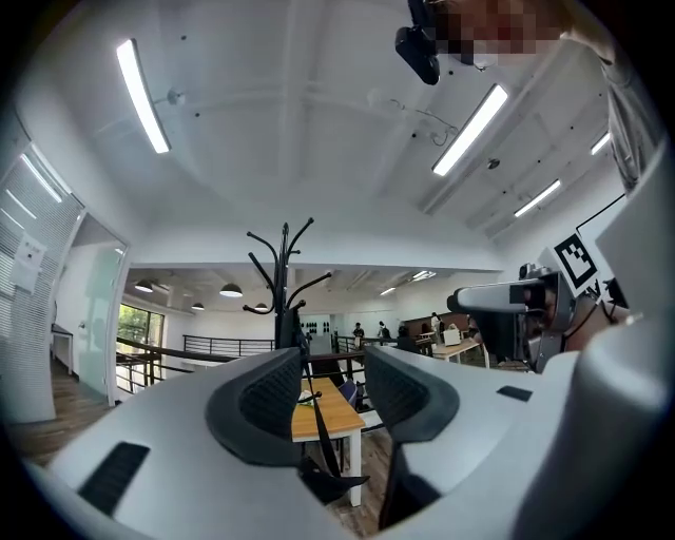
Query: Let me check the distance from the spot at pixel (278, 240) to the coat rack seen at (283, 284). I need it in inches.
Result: 66.6 inches
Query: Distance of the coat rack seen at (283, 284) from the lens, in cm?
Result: 57.5 centimetres
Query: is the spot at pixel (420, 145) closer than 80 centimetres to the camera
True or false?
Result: false
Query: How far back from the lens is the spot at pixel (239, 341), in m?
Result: 5.371 metres
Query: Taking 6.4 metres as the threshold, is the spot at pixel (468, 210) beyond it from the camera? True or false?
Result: false
